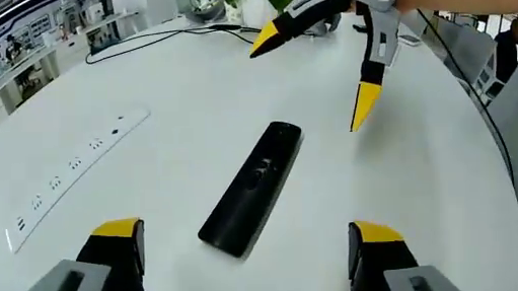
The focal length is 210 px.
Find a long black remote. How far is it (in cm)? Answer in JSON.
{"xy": [242, 208], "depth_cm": 16.0}
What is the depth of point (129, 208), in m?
0.17
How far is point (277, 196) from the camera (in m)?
0.18
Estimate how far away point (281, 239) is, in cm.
14.7
